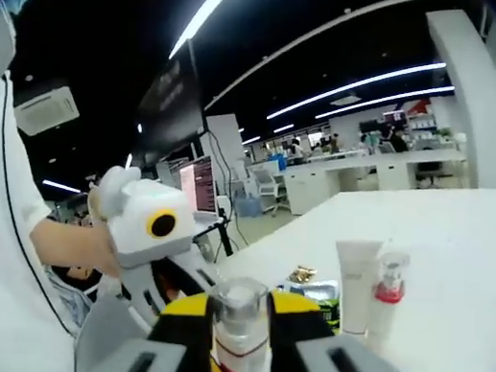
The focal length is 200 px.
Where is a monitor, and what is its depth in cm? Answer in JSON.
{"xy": [198, 185], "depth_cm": 80.6}
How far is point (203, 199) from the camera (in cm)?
78.1
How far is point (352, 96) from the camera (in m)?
4.45
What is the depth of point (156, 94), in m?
0.71
